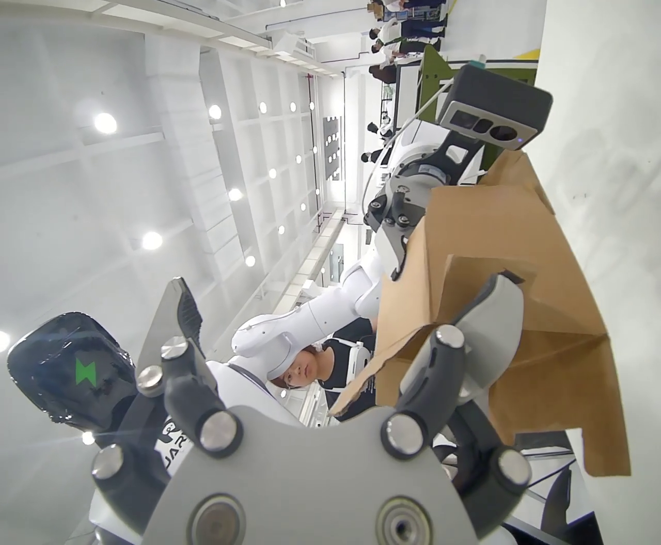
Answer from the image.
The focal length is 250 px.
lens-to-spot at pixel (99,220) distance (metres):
3.50
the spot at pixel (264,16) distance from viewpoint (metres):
4.43
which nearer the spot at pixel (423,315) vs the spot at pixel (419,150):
spot at pixel (423,315)
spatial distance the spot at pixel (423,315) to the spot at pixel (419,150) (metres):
0.22
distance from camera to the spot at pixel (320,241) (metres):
7.00
